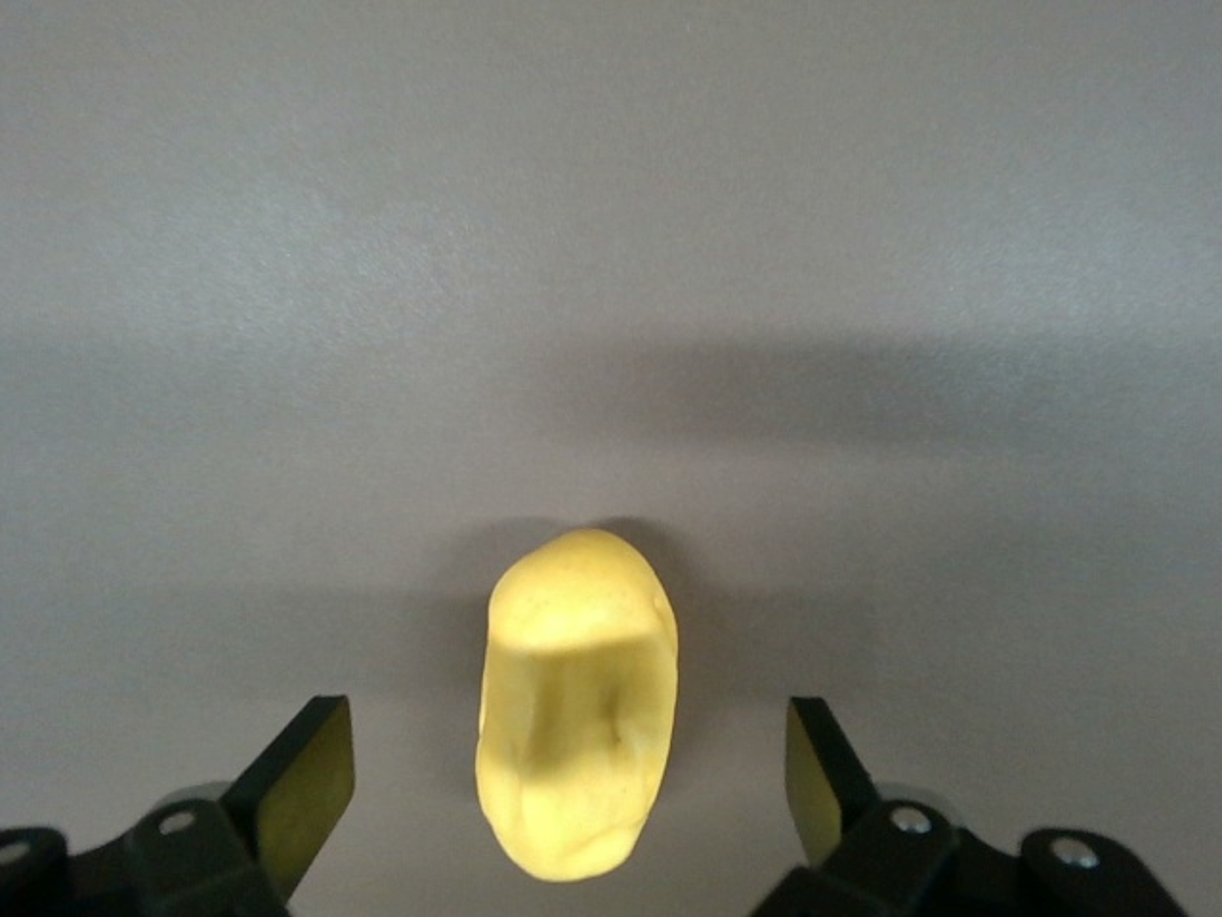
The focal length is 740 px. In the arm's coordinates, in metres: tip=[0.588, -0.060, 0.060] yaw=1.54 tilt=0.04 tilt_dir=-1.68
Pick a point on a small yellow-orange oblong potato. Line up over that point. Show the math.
Small yellow-orange oblong potato: pixel (583, 639)
Going straight down, the gripper lands at: (571, 738)
Gap right in the image ≈ 0.003 m
Gap up in the image ≈ 0.023 m
Image right, in the arm's axes = (cos(yaw), sin(yaw)) = (cos(1.54), sin(1.54)) = (0.031, 1.000)
Image up, in the arm's axes = (-sin(yaw), cos(yaw)) = (-1.000, 0.031)
Move = gap right × image right + gap up × image up = 0.003 × (0.031, 1.000) + 0.023 × (-1.000, 0.031) = (-0.023, 0.004) m
New position = tip + move = (0.588, -0.060) + (-0.023, 0.004) = (0.565, -0.056) m
Length of the move = √((-0.023)² + 0.004²) = 0.023 m
Lined up to begin with (within 0.02 m)? 0.023 ≥ 0.02, so no
